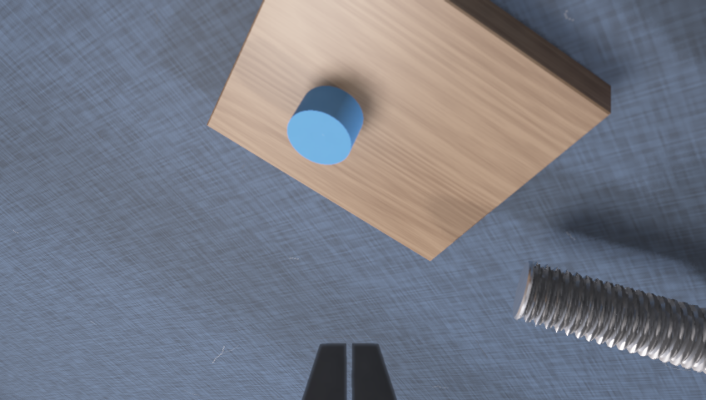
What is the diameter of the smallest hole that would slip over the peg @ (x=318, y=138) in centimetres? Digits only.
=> 2
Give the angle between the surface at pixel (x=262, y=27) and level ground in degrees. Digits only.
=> 0
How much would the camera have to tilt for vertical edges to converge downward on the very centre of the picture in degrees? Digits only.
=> 48
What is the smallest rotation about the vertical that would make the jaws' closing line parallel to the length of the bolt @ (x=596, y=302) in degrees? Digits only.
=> 4
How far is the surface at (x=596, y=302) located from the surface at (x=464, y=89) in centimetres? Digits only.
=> 8
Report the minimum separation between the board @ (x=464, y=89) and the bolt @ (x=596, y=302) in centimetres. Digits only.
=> 2
